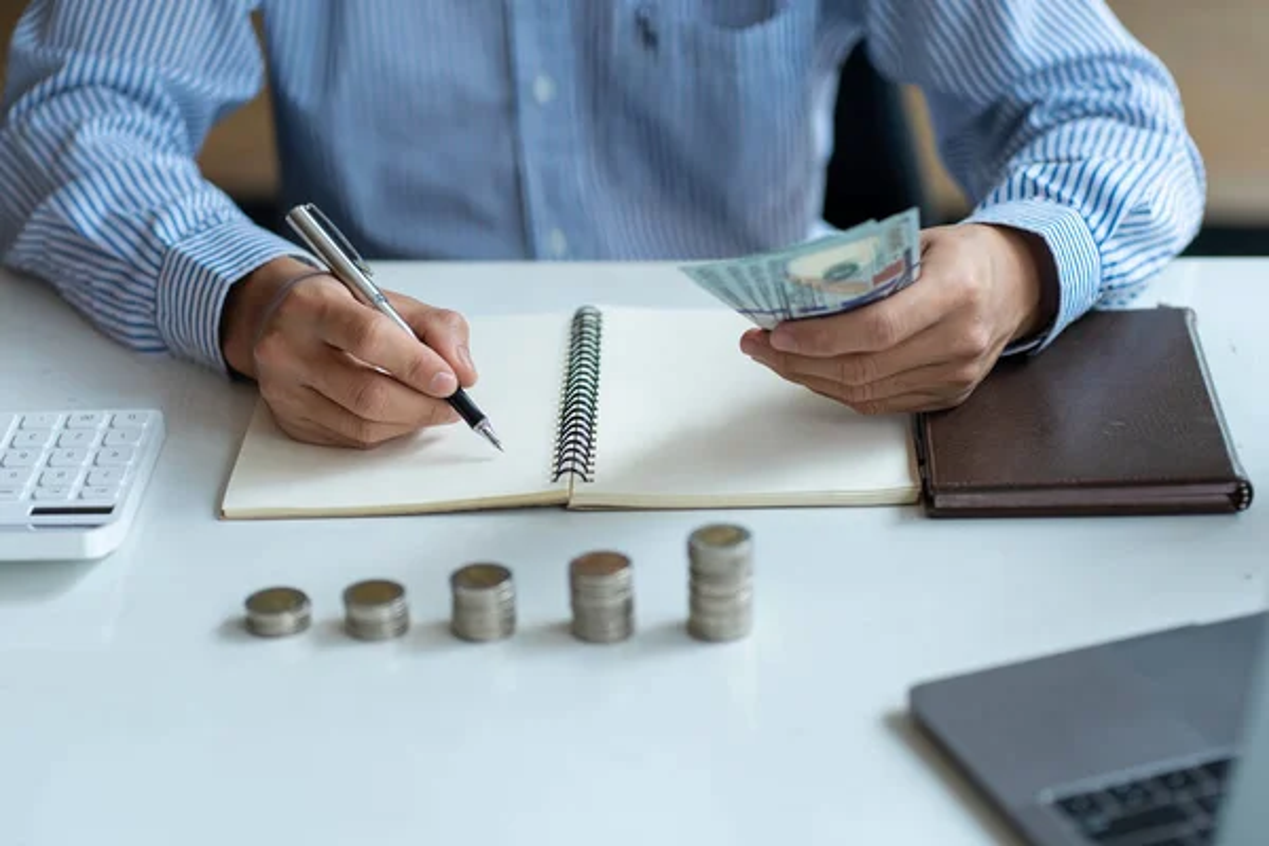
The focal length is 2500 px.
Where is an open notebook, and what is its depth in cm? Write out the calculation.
Position in the image: (597, 434)
Edges: (242, 453), (902, 415)
Size in pixels = √((902 − 242)² + (453 − 415)²) = 661 px
Physical size ≈ 29.8 cm
Depth = focal length × physical size / size in pixels = 2500 × 29.8 / 661 = 112.7 cm
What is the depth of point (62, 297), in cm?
131.5
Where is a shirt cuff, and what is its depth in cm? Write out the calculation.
Position in the image: (1062, 252)
Edges: (1033, 199), (1075, 320)
Size in pixels = √((1075 − 1033)² + (320 − 199)²) = 128 px
Physical size ≈ 6.2 cm
Depth = focal length × physical size / size in pixels = 2500 × 6.2 / 128 = 121.1 cm
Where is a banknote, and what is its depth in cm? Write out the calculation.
Position in the image: (817, 271)
Edges: (713, 295), (918, 250)
Size in pixels = √((918 − 713)² + (295 − 250)²) = 210 px
Physical size ≈ 8.7 cm
Depth = focal length × physical size / size in pixels = 2500 × 8.7 / 210 = 103.6 cm
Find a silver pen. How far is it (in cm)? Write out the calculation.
Position in the image: (369, 292)
Edges: (297, 206), (502, 447)
Size in pixels = √((502 − 297)² + (447 − 206)²) = 316 px
Physical size ≈ 14.5 cm
Depth = focal length × physical size / size in pixels = 2500 × 14.5 / 316 = 114.7 cm
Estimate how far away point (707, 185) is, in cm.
148.9
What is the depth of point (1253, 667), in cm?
95.5
